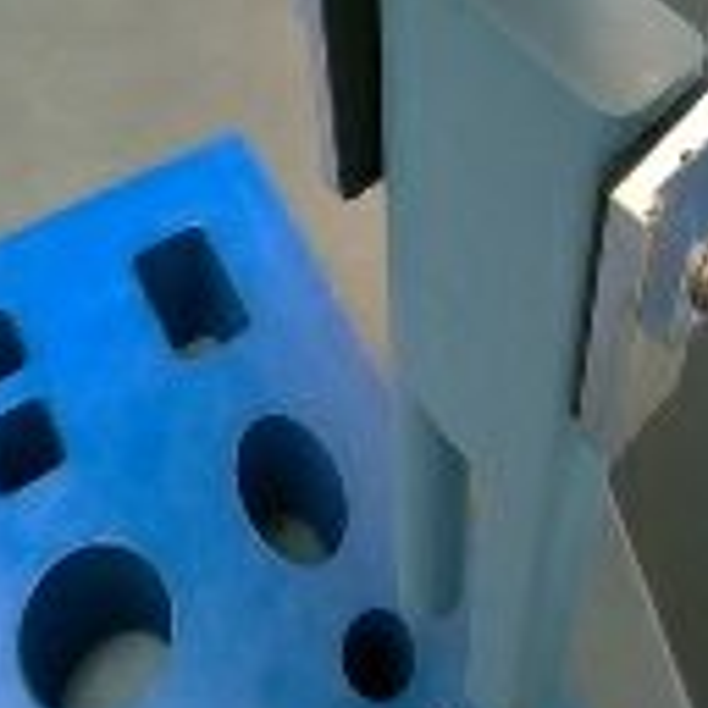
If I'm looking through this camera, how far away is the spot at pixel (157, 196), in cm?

33.7 centimeters.

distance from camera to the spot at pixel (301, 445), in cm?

30.0 centimeters.

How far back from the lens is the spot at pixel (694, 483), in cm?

30.5 centimeters.

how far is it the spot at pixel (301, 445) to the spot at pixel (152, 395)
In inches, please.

2.0 inches.

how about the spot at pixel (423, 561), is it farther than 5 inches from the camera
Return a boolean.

True

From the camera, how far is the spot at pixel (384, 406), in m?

0.299 meters.

